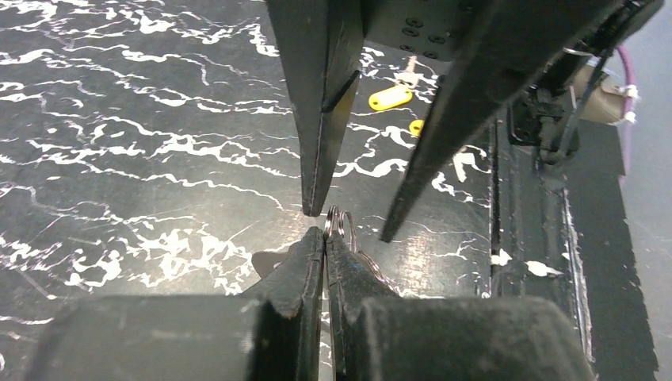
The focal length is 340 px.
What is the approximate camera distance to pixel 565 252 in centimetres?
30.5

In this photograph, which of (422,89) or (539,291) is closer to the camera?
(539,291)

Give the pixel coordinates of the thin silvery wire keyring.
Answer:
[341, 221]

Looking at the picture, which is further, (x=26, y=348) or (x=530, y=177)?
(x=530, y=177)

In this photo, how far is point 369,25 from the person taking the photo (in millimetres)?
134

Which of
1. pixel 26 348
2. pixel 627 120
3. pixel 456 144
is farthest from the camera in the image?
pixel 627 120

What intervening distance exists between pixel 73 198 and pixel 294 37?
320mm

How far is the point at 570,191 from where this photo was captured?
329 mm

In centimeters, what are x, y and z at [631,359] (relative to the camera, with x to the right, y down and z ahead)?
(23.5, 12.9, 26.4)

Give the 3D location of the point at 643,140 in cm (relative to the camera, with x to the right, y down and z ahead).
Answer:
(33.5, -5.7, 36.1)

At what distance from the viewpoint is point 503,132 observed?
36.4 centimetres

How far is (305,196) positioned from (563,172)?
31.7 centimetres

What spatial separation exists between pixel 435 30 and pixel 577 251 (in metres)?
0.280

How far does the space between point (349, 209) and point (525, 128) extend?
0.687 feet

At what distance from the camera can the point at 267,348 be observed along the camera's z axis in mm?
40

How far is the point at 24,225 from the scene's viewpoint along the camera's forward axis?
30.1cm

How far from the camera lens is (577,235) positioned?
30.9 centimetres

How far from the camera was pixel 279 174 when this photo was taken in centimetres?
33.1
